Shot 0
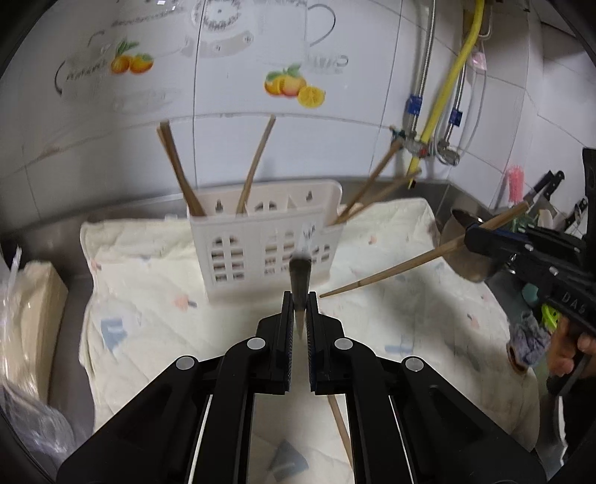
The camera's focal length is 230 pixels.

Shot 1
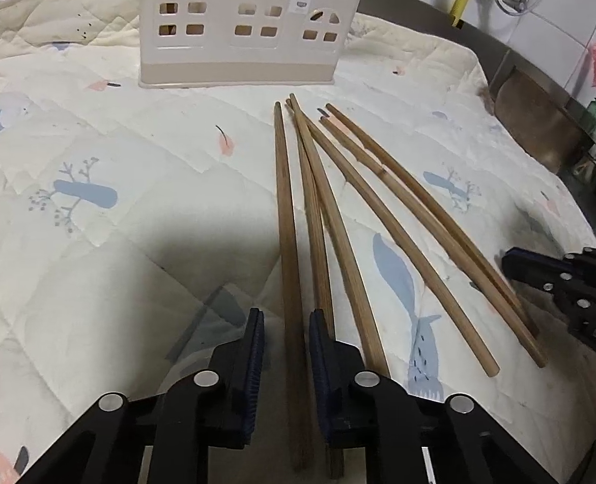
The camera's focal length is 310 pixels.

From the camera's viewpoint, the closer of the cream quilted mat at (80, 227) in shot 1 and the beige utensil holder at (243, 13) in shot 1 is the cream quilted mat.
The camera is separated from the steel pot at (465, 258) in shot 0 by 378 millimetres.
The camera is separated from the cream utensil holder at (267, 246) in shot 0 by 257 millimetres.
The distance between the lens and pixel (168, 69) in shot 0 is 199 millimetres.
